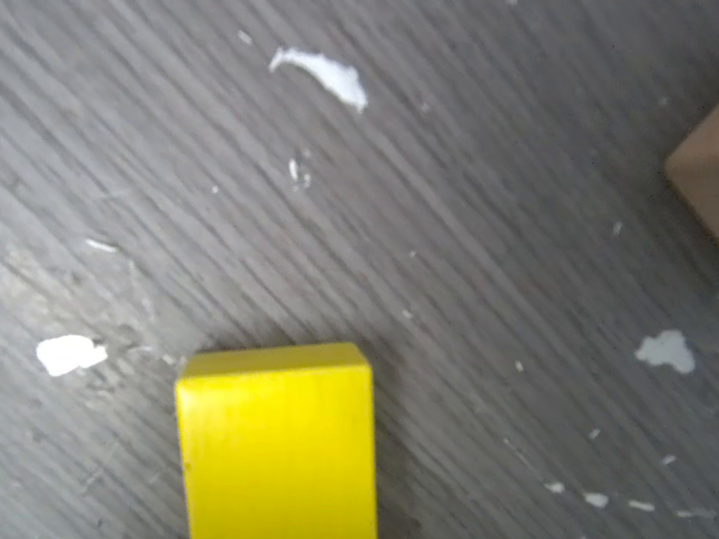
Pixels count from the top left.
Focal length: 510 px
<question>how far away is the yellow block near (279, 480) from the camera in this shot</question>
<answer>Around 72 millimeters.</answer>
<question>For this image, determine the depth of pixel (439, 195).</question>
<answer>Pixel (439, 195) sits about 85 millimeters away.</answer>
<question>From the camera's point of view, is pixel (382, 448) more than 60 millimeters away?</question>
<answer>yep</answer>
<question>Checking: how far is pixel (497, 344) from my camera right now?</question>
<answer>It's 89 millimeters away.</answer>
